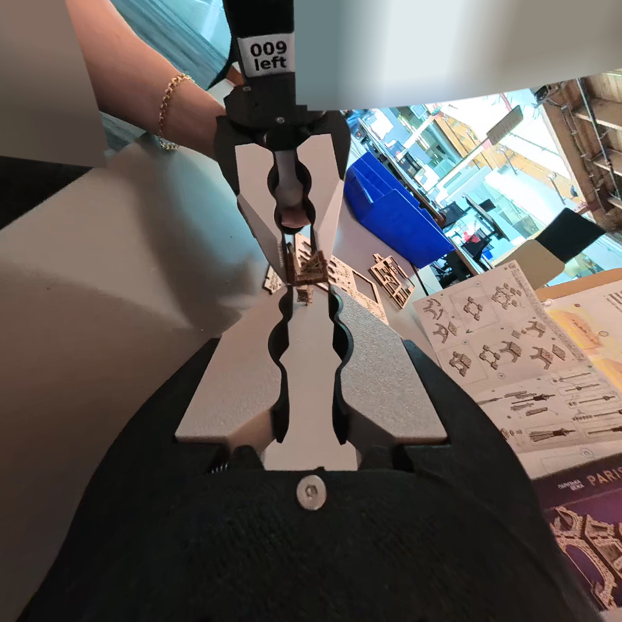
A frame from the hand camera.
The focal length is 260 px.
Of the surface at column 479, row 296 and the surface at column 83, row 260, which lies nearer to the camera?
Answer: The surface at column 83, row 260.
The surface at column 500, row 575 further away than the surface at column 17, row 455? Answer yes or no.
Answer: No.
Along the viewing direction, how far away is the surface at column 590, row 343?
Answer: 0.364 m.
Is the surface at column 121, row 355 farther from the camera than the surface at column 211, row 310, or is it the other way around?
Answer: The surface at column 211, row 310.
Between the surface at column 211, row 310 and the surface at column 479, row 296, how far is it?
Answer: 0.416 m.
